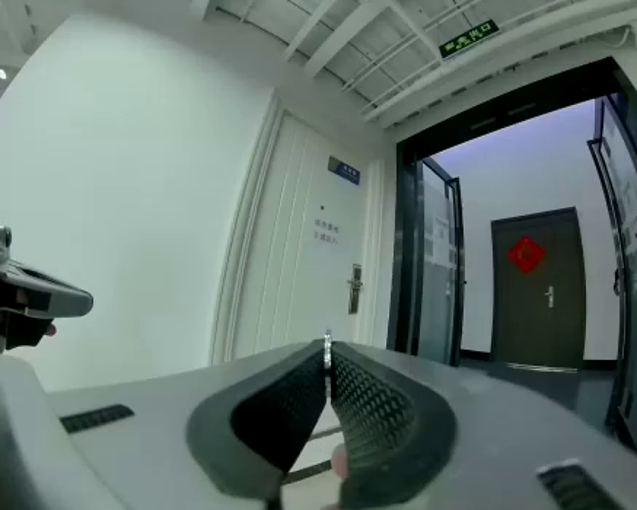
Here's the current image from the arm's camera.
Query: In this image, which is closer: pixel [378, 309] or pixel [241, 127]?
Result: pixel [241, 127]
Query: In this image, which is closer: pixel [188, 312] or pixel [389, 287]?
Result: pixel [188, 312]
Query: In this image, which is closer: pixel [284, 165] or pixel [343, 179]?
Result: pixel [284, 165]
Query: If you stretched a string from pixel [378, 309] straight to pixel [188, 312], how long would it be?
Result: about 1.20 meters
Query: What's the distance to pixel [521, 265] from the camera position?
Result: about 2.63 meters
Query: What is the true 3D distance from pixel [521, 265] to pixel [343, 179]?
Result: about 3.22 meters
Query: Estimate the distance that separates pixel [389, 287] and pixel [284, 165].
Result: about 1.15 meters
